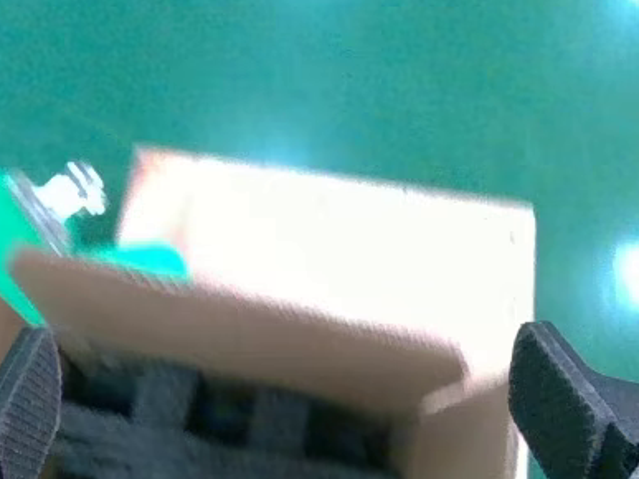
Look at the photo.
Q: Tell me the distance between the camera and the point at (322, 156). (in centimetres) Digits only.
A: 54.4
Q: how far between the point at (322, 156) and the point at (175, 66)
(in centimetres) Digits only.
A: 13.1
Q: How much distance separates the camera from the point at (256, 159), in centimetres? Digits only.
A: 53.6
Q: What is the distance between the camera and the point at (605, 113), in centimetres? Digits only.
A: 58.2
Q: Need depth of the point at (175, 66) from the camera. (in centimetres) Digits only.
A: 54.9
Q: Tell me how far into the scene the point at (33, 101) sits, measured from the camera. (in centimetres) Digits only.
A: 52.7
